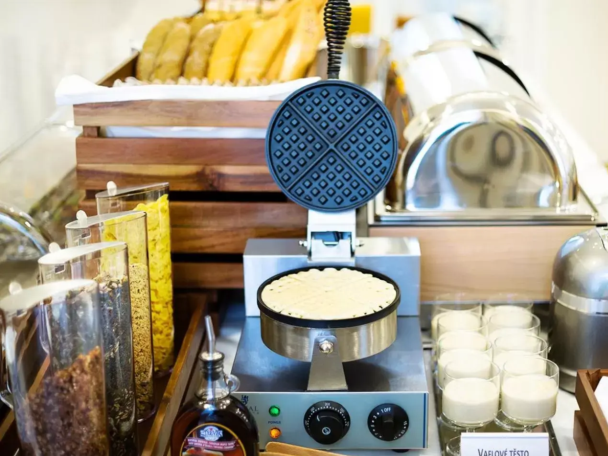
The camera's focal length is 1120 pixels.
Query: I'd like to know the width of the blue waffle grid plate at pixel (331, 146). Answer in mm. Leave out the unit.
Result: 192
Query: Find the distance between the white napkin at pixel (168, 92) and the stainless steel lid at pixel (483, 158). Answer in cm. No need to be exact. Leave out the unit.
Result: 51
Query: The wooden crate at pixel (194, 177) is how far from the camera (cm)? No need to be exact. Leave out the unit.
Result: 179
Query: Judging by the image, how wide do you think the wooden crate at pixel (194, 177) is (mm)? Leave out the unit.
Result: 417
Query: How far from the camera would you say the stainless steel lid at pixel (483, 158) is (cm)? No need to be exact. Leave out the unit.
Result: 178
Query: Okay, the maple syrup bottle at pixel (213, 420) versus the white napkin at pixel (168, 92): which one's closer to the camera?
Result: maple syrup bottle
